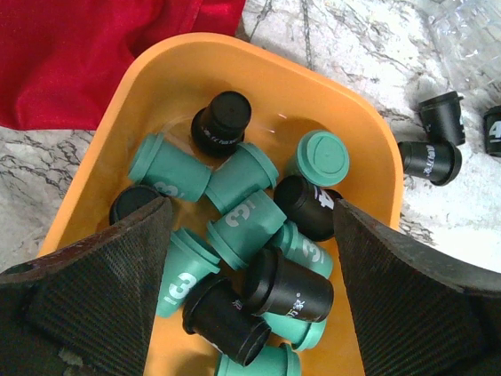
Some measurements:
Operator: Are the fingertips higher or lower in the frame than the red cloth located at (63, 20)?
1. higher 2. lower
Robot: 2
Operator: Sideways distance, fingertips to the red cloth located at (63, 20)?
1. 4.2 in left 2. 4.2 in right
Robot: 1
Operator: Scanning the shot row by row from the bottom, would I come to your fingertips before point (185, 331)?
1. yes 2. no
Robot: 2
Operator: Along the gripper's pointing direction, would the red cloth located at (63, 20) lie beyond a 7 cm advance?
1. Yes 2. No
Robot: 1
